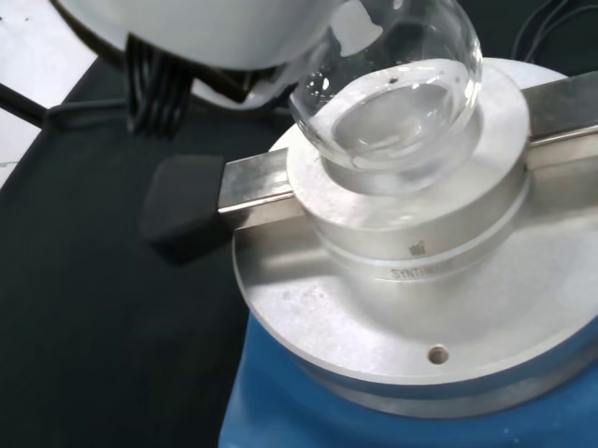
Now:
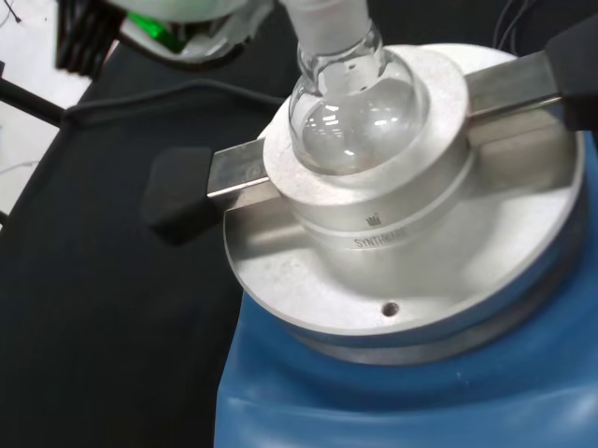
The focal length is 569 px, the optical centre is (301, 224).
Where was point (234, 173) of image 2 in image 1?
[250, 186]
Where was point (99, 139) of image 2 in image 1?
[84, 143]
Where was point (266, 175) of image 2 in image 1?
[290, 190]
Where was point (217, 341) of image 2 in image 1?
[210, 370]
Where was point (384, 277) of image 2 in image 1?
[426, 315]
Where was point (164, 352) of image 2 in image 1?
[150, 380]
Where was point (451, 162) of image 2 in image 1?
[510, 187]
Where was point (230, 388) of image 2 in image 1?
[231, 434]
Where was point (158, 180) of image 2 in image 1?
[161, 191]
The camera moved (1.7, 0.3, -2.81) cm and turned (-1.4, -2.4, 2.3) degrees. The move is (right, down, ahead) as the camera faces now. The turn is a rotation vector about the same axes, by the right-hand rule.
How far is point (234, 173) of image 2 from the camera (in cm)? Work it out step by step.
Same point in image 1: (250, 186)
Lens distortion: small
Corrected for the turn = (250, 186) rotated by (1.4, 2.4, -2.3) degrees = (272, 174)
Disparity in x = 272 - 234 = 38 px
Pixels from centre = 272 - 301 = -29 px
Depth = (focal length * move right - pixels from centre * move ahead) / disparity = (569 * 1.7 - (-29) * (-2.81)) / 38 = (967.3 - 81.49) / 38 = 885.81 / 38 = 23.3 cm
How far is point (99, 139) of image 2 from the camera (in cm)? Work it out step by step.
Same point in image 1: (84, 143)
Lens distortion: small
Corrected for the turn = (84, 143) rotated by (1.4, 2.4, -2.3) degrees = (107, 138)
Disparity in x = 107 - 99 = 8 px, too small to triangulate
Depth ~ 51.6 cm
